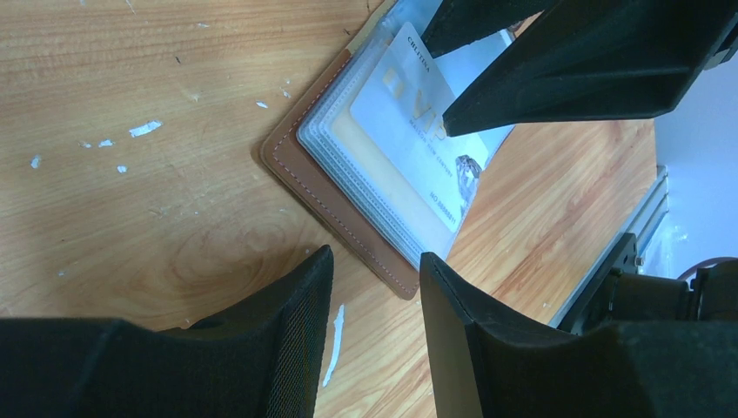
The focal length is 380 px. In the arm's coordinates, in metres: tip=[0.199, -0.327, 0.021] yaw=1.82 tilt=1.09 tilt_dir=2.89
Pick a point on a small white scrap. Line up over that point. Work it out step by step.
Small white scrap: at (339, 317)
Where the gripper would land: (349, 256)
Gap right in the picture: about -0.004 m
Gap up in the picture: about -0.026 m
Picture right, in the arm's axes = (cos(yaw), sin(yaw)) = (cos(1.82), sin(1.82)) = (-0.247, 0.969)
Picture up, in the arm's axes = (-sin(yaw), cos(yaw)) = (-0.969, -0.247)
Move = gap right * picture right + gap up * picture up = -0.004 * (-0.247, 0.969) + (-0.026) * (-0.969, -0.247) = (0.026, 0.003) m
Target = tip + move = (0.199, -0.327) + (0.026, 0.003) = (0.225, -0.324) m
Length of the move = sqrt(0.026^2 + 0.003^2) = 0.026 m
Lined up before the move (within 0.02 m)? 0.026 >= 0.02, so no
